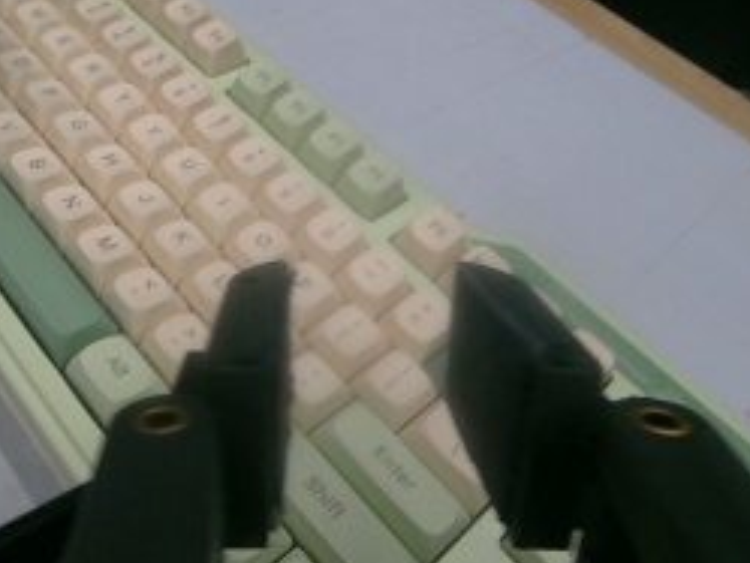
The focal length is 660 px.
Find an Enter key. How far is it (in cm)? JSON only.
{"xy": [390, 459], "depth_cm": 16.0}
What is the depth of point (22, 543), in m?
0.064
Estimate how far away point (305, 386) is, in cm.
16.7
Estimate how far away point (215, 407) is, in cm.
7.5
